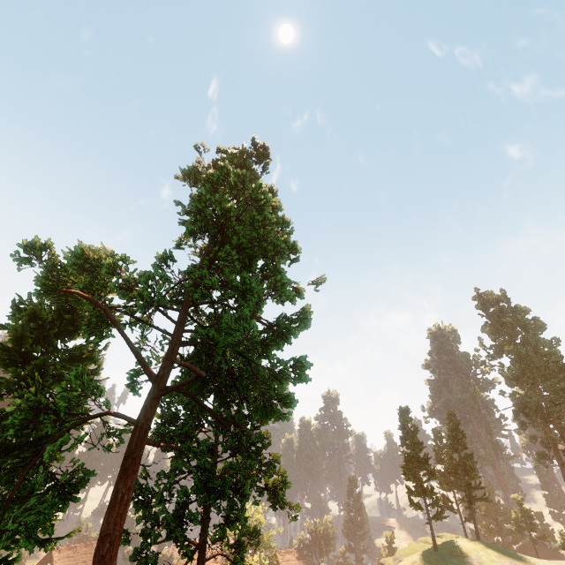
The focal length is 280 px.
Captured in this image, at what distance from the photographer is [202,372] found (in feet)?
37.4

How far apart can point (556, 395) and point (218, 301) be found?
198 ft

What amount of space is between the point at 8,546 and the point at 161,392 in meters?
10.3

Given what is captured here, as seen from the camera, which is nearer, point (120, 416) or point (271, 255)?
point (120, 416)

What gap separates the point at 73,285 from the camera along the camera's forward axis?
672 inches

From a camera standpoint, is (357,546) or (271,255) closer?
(271,255)

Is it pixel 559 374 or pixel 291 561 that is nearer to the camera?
pixel 559 374

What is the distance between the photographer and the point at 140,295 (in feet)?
53.0

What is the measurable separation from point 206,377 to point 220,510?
7.15m

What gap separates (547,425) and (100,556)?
6444 centimetres

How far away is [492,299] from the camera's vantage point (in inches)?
2288

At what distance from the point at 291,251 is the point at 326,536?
8402 cm

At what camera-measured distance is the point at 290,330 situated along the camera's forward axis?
14.8 meters

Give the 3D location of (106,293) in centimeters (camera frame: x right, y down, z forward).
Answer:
(-1028, 64, 1648)

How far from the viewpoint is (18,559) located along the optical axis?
590 inches

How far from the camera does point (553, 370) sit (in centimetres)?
4656

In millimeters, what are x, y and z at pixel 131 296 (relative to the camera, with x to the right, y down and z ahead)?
(-8353, 755, 15586)

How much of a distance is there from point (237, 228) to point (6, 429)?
1502cm

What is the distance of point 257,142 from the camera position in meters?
24.8

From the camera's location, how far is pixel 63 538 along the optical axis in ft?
44.7

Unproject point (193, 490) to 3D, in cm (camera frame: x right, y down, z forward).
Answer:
(-555, 1302, 1769)

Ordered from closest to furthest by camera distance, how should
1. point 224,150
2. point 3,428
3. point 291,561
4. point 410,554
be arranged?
point 3,428
point 224,150
point 410,554
point 291,561

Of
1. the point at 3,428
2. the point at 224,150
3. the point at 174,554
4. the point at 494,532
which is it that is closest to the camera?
the point at 3,428
